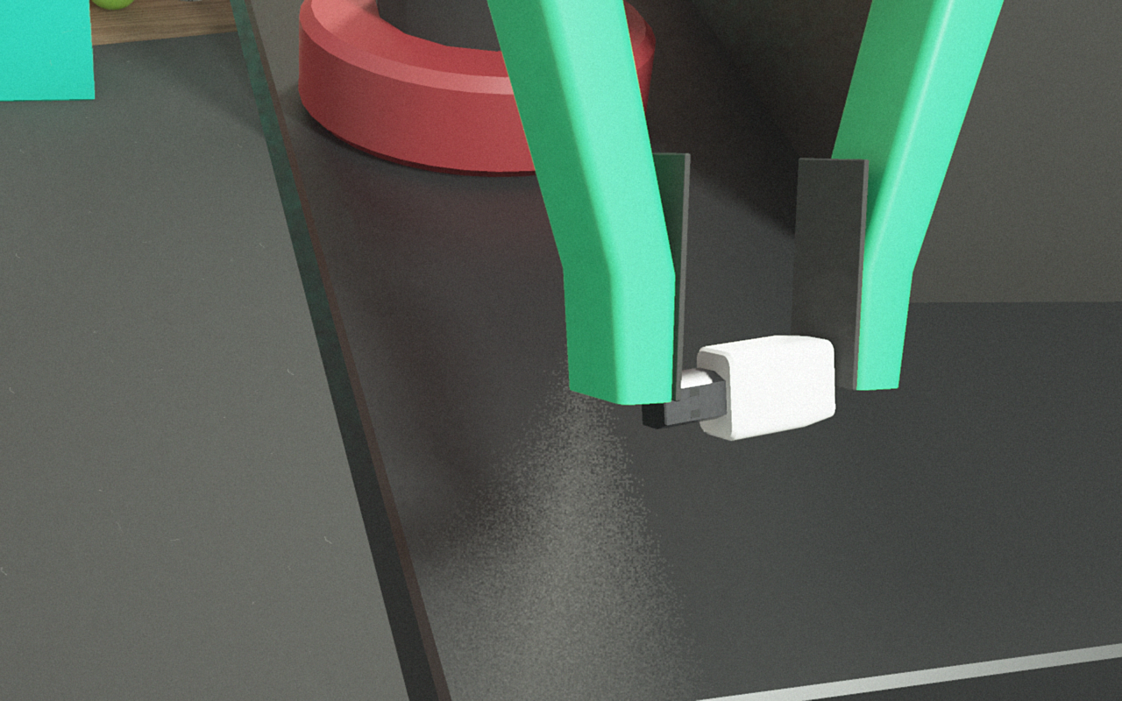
Tell me the distance from the viewpoint to pixel 647,215.
[a] 15.0 centimeters
[b] 22.8 centimeters

b

Which has more distance from the camera: pixel 911,302 or the plug at 753,388?
[a] pixel 911,302
[b] the plug at 753,388

a

The plug at 753,388 to pixel 1036,364, how far?
[a] 44.9 centimeters
[b] 21.1 centimeters
[c] 30.8 centimeters

b

I want to know how far pixel 521,136 is from the camera.
[a] 78.6 centimeters
[b] 204.4 centimeters
[c] 48.7 centimeters
[d] 126.7 centimeters

c

the depth at pixel 303,417?
[a] 217.6 centimeters
[b] 432.7 centimeters
[c] 154.3 centimeters
[d] 306.8 centimeters

c

Now find how far pixel 647,215 is from pixel 689,278.
[a] 49.0 centimeters
[b] 22.7 centimeters

b

How far off is pixel 230,548 from whoever took this picture?
[a] 242.3 centimeters
[b] 430.7 centimeters
[c] 765.8 centimeters
[d] 136.3 centimeters

d

What's the distance to pixel 689,278 from the camera position?
[a] 45.3 centimeters
[b] 24.0 centimeters
[c] 85.4 centimeters

a

